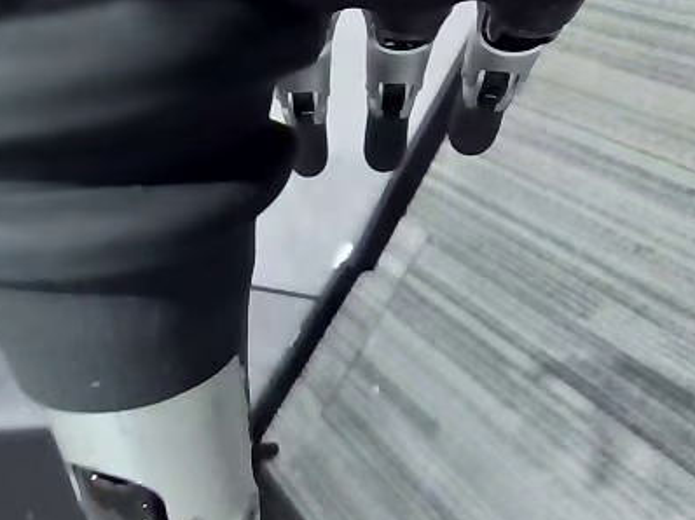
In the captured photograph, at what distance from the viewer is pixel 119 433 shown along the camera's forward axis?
5.8 centimetres

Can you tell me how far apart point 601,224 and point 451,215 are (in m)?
0.175

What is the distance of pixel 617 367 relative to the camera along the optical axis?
0.561 metres

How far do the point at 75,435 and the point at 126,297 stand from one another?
2.1 cm

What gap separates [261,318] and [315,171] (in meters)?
0.528

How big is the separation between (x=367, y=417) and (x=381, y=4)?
2.284ft

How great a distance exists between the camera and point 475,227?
0.673 metres

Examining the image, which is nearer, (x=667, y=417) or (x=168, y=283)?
(x=168, y=283)

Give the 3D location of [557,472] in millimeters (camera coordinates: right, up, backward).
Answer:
(223, -226, -576)

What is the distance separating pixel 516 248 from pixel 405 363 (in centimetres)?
20.2

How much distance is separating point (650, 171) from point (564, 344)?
201mm

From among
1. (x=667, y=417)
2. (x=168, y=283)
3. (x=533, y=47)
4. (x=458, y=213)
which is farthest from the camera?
(x=458, y=213)

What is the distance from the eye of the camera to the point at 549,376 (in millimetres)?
596

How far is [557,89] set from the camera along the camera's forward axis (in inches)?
25.35

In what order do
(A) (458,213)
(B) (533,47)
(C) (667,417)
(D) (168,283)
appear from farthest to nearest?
(A) (458,213) → (C) (667,417) → (B) (533,47) → (D) (168,283)

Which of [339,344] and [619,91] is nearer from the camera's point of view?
[619,91]

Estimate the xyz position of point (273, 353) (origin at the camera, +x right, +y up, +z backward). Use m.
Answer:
(-0.105, -0.131, -0.735)

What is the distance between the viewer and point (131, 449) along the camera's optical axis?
0.196 ft

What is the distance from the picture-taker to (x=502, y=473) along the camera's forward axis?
0.607 metres

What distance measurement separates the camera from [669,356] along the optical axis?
537 millimetres

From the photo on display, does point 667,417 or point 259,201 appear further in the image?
point 667,417

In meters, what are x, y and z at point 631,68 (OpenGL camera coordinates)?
(0.309, 0.209, -0.603)

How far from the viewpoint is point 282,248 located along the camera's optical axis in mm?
642
